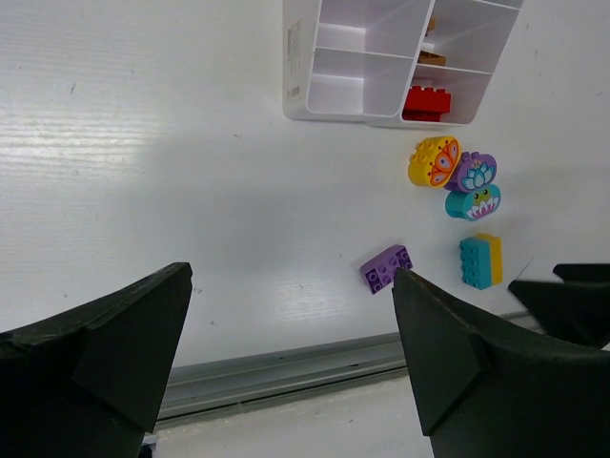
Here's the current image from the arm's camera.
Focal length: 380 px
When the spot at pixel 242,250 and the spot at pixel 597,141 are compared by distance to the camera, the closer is the spot at pixel 242,250.
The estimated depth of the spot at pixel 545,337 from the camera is 8.0 cm.
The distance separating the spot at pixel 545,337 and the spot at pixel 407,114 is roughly 34.5 cm.
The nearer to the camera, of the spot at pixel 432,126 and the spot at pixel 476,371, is the spot at pixel 476,371.
